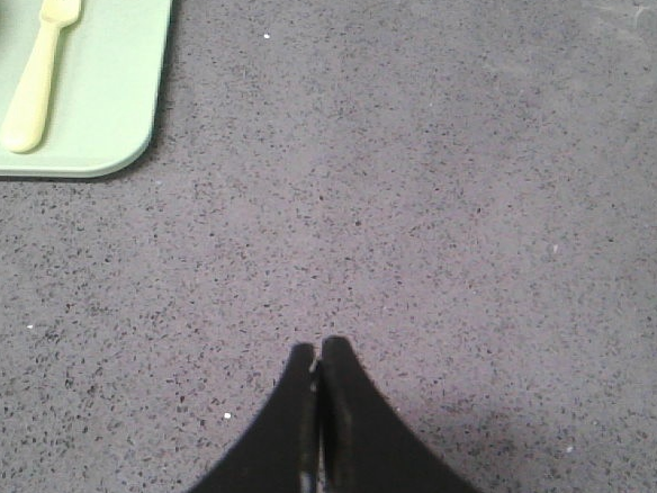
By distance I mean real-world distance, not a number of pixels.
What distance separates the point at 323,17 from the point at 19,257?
26.4 cm

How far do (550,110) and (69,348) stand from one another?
0.329 m

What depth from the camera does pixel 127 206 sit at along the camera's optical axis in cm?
30.8

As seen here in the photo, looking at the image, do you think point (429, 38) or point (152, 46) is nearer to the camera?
point (152, 46)

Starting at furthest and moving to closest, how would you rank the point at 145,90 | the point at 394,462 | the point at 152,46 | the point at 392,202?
the point at 152,46
the point at 145,90
the point at 392,202
the point at 394,462

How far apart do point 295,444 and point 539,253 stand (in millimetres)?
273

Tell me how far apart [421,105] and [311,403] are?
12.33 inches

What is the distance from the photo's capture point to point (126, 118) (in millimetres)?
336

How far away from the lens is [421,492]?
0.065 m

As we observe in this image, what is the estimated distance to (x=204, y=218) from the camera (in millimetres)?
308

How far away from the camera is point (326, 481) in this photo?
3.73 inches

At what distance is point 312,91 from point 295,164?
64 mm

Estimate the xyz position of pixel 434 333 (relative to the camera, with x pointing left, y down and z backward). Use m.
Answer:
(-0.055, 0.045, -0.288)

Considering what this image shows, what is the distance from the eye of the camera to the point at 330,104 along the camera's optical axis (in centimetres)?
36.3

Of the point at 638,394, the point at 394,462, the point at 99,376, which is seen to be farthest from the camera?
the point at 638,394

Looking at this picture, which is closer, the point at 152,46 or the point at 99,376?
the point at 99,376

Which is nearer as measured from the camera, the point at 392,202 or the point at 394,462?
the point at 394,462

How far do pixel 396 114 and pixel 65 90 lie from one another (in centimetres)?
21.1

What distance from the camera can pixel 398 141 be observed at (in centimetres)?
35.2

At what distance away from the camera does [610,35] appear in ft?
1.405

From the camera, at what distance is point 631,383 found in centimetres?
28.4

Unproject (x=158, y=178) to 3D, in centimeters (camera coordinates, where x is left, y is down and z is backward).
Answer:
(9.9, -4.0, -31.9)

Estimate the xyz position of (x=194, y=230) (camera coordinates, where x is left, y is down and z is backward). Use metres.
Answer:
(0.074, -0.009, -0.304)
